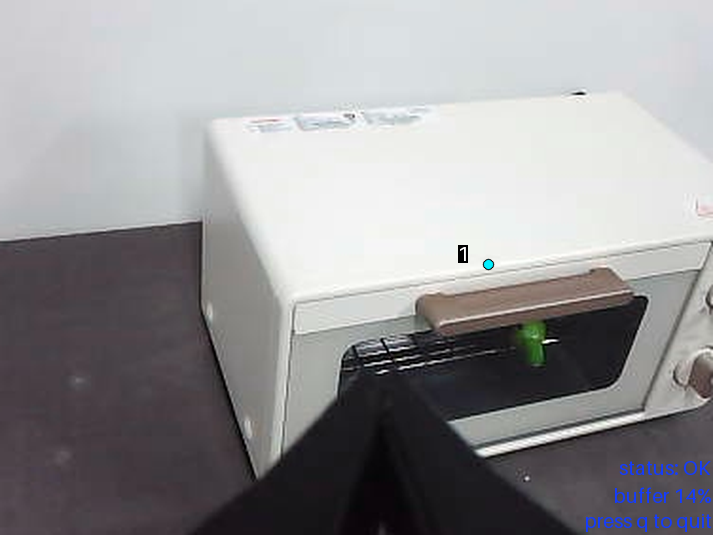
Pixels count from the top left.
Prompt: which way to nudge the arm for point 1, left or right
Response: right

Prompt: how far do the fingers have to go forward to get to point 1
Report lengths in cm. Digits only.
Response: 36.3

